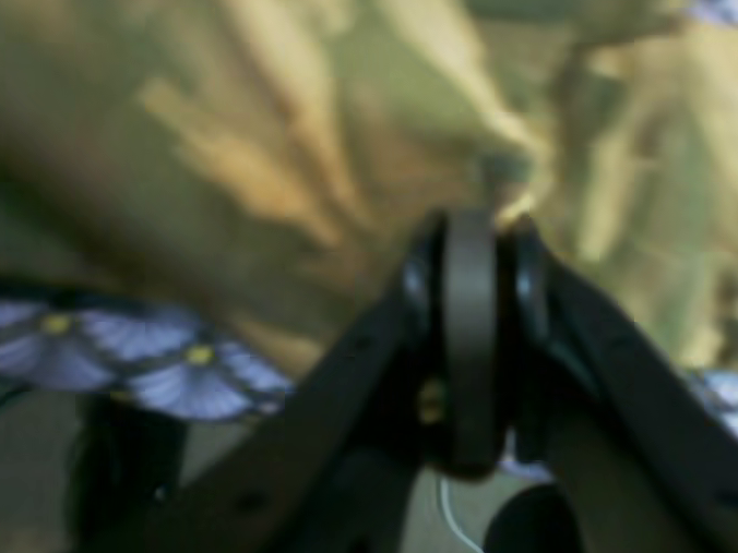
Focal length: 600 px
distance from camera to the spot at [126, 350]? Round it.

Roughly 0.19m

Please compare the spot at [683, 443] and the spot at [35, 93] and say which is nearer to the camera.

The spot at [683, 443]

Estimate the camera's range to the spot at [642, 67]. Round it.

Roughly 0.17m

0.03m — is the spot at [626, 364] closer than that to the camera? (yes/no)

No

